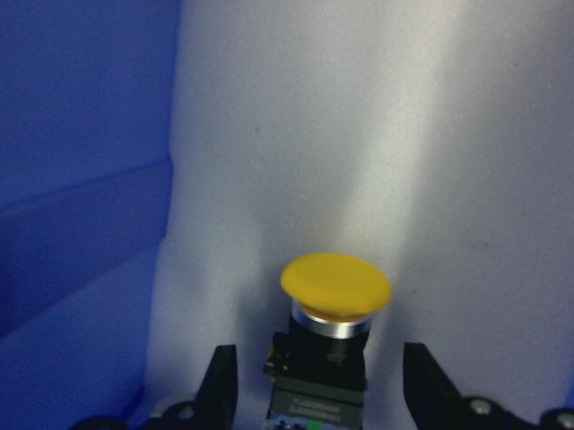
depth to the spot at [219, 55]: 15.5 cm
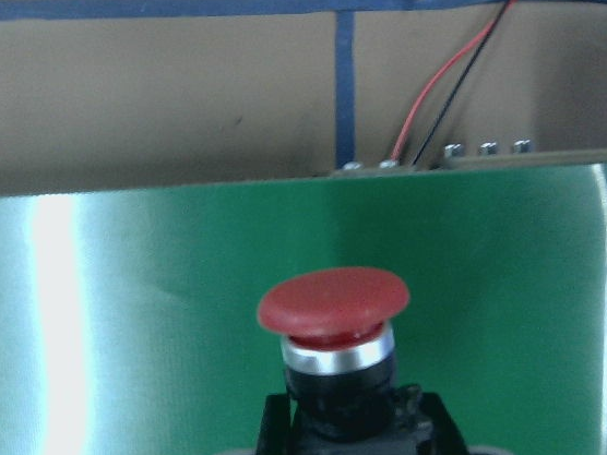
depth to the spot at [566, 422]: 21.3 cm
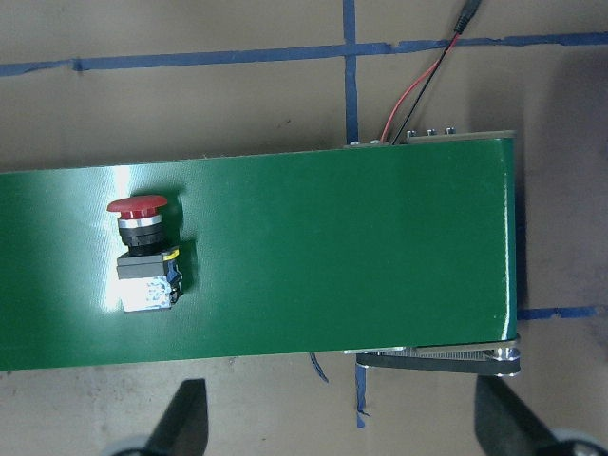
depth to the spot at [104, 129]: 38.5 cm
